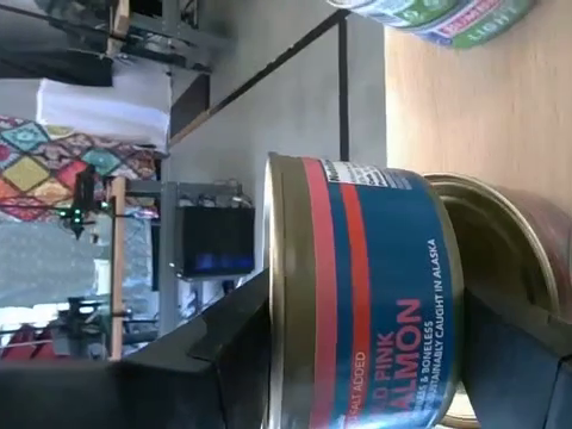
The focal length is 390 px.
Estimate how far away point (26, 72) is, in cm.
383.5
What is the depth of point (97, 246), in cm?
263.5
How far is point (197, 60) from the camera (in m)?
3.55
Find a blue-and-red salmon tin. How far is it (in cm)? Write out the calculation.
Location: (361, 250)
Edges: (271, 291), (461, 291)
Size in pixels = 461 − 271 = 190 px
Actual size ≈ 4.3 cm
Depth = focal length × actual size ÷ size in pixels = 390 × 4.3 ÷ 190 = 8.8 cm
